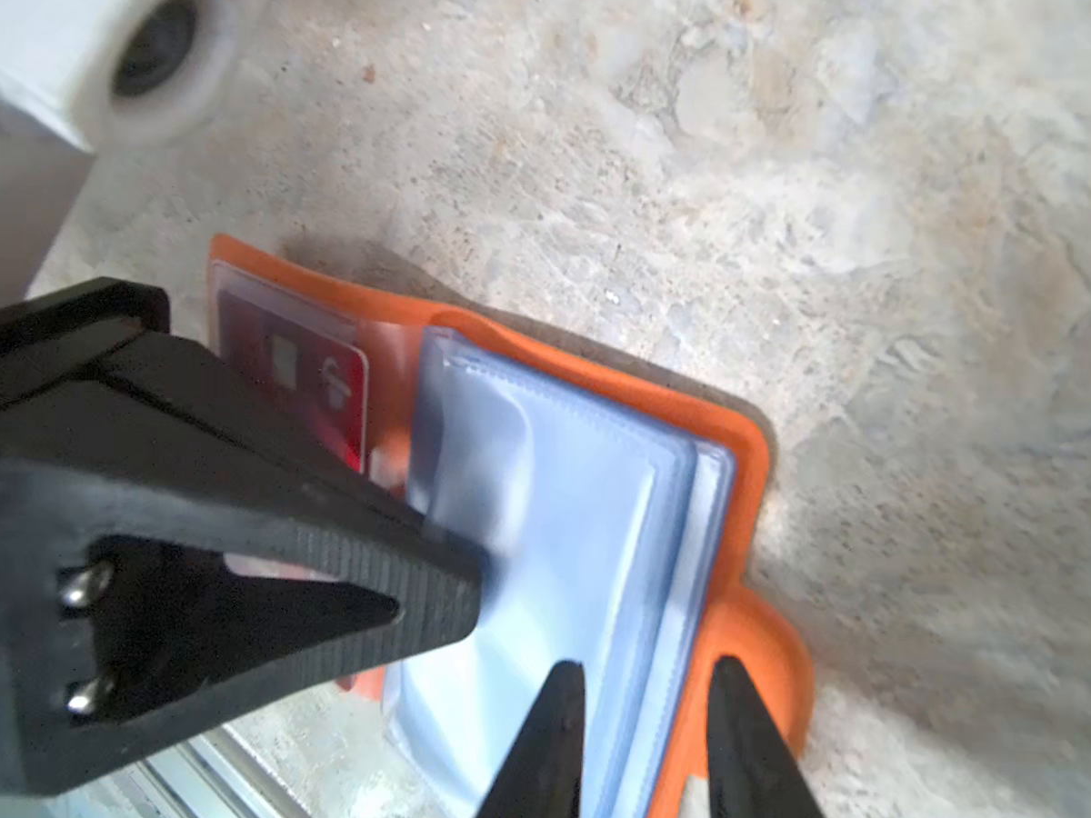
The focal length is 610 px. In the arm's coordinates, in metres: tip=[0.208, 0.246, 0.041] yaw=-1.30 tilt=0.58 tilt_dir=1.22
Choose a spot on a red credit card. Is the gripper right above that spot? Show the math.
Red credit card: at (305, 369)
Going straight down, the gripper lands at: (676, 631)
Gap right in the picture: about -0.091 m
Gap up in the picture: about 0.039 m
Picture right, in the arm's axes = (cos(yaw), sin(yaw)) = (cos(-1.30), sin(-1.30)) = (0.267, -0.964)
Picture up, in the arm's axes = (-sin(yaw), cos(yaw)) = (0.964, 0.267)
Move = gap right * picture right + gap up * picture up = -0.091 * (0.267, -0.964) + 0.039 * (0.964, 0.267) = (0.013, 0.098) m
Goal = tip + move = (0.208, 0.246) + (0.013, 0.098) = (0.221, 0.344) m
Length of the move = sqrt(0.013^2 + 0.098^2) = 0.099 m
Lined up (within 0.02 m)? 0.099 >= 0.02, so no
